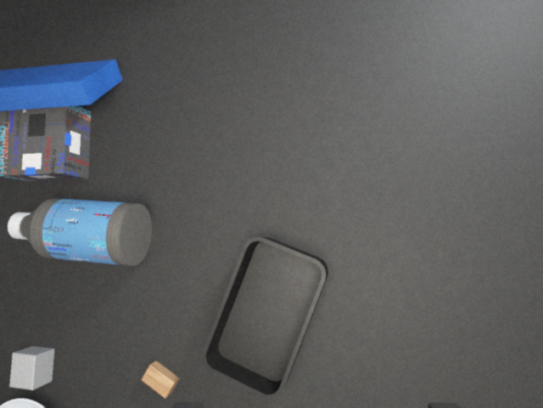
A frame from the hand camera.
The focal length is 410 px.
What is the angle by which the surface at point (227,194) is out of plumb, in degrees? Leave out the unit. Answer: 90
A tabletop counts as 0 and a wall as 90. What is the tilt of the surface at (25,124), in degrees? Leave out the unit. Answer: 0
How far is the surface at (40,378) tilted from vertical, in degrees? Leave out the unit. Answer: 0
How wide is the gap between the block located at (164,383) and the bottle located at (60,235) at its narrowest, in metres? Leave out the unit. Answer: 0.108
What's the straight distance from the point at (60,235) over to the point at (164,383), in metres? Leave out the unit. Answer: 0.188
